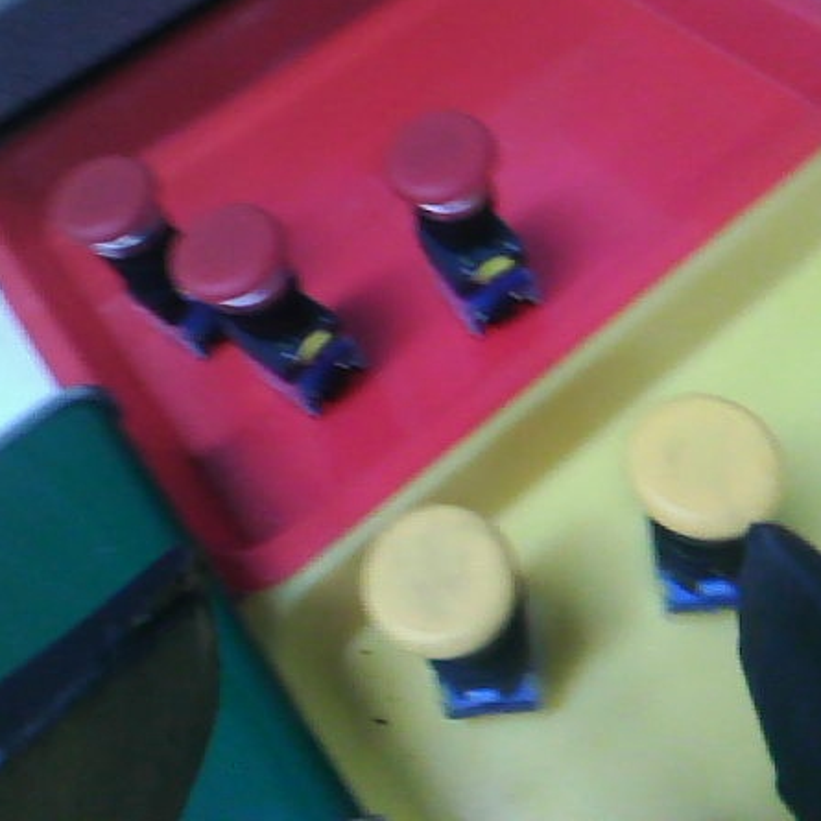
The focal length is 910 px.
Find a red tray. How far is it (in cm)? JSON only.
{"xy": [652, 78], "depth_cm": 39.8}
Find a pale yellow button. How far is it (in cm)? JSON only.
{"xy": [705, 460], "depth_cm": 22.4}
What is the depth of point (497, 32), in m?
0.435
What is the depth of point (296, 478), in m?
0.329
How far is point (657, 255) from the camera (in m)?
0.309
